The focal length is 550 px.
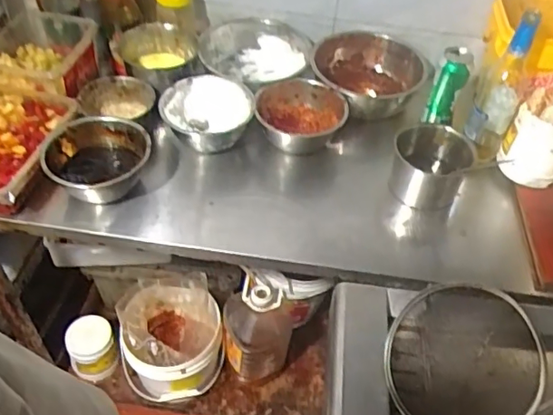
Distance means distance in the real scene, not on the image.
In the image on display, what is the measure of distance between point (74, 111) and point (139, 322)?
20.98 inches

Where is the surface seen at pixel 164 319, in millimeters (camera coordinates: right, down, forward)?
(-308, 308, 1520)

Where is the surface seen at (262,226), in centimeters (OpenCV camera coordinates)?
(-2.4, 3.4, 95.5)

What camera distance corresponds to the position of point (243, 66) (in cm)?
132.8

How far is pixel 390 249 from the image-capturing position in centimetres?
94.3

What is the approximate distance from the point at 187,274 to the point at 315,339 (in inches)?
16.83

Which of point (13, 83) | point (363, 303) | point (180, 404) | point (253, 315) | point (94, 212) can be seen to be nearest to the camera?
point (363, 303)

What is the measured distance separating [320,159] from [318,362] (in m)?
0.662

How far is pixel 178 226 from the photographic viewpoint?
93.0 centimetres

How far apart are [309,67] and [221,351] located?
746mm

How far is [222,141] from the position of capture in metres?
1.040

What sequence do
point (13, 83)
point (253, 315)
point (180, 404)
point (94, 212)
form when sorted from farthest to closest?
point (180, 404) → point (253, 315) → point (13, 83) → point (94, 212)

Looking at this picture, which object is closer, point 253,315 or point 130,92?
point 130,92

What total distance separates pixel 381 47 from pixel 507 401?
82.3 centimetres

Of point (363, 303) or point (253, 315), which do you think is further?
point (253, 315)

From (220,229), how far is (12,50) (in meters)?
0.646

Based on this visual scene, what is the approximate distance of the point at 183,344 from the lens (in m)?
1.278

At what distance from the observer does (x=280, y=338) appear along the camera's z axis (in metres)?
1.286

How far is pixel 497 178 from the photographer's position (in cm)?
102.3

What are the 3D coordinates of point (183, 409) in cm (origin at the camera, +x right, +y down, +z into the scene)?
(-24.2, 52.6, 144.3)

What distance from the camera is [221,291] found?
1.421m

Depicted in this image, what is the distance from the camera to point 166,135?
1.111 m

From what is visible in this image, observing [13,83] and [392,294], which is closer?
[392,294]
